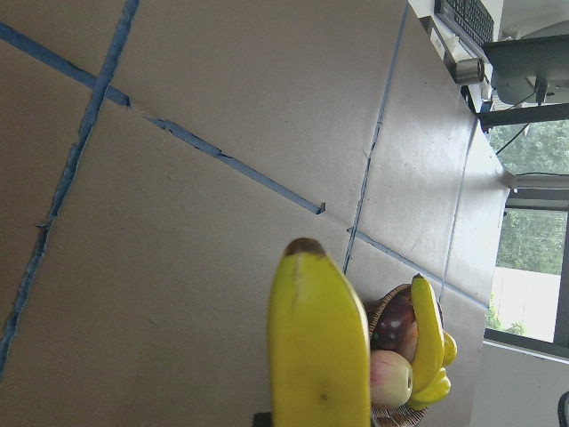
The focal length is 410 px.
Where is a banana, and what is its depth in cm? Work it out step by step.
Pixel: (318, 344)
Edge pixels: (268, 332), (366, 332)
Span in pixels = 366 - 268 = 98 px
True span ≈ 3.1 cm
Depth = focal length × true span / span in pixels = 410 × 3.1 / 98 = 13.0 cm
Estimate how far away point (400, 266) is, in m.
0.723
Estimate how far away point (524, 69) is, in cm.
96.5
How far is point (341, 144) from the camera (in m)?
0.559
